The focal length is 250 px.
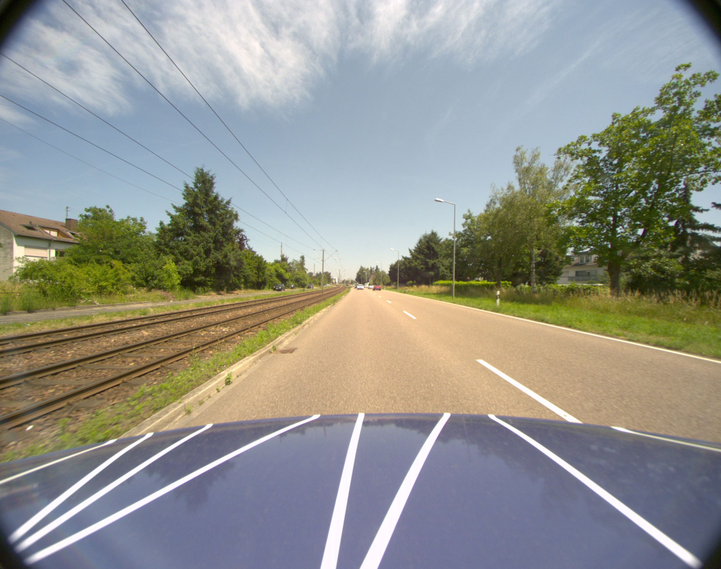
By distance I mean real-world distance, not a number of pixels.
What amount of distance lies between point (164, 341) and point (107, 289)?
1523 centimetres

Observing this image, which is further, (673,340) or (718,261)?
(718,261)

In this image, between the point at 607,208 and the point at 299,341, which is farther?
the point at 607,208

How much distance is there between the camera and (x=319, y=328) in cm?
969

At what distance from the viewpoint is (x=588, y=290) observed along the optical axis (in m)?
20.4

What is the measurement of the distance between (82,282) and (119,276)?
3.77 metres

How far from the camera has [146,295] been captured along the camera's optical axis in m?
20.2

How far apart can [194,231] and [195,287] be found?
21.6 feet

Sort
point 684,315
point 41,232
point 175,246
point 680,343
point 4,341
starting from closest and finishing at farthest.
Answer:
point 680,343 → point 4,341 → point 684,315 → point 175,246 → point 41,232

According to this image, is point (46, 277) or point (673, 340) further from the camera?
point (46, 277)

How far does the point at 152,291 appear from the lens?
864 inches

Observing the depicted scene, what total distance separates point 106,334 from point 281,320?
18.6ft

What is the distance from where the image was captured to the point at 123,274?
742 inches

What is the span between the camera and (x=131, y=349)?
6.30m

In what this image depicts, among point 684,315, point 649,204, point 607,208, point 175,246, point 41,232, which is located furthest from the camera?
point 41,232

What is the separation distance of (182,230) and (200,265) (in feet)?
16.3

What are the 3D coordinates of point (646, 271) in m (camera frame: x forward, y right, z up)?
(16.24, 18.26, 1.01)

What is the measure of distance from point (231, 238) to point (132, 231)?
11265 mm

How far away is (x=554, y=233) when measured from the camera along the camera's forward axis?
73.5 ft

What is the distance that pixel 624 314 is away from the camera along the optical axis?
34.9 feet

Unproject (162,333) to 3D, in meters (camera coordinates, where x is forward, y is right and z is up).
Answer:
(8.22, -6.47, -1.49)

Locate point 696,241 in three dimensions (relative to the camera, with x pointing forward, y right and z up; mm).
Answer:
(15712, 20781, 2871)

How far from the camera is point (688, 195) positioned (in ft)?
53.6
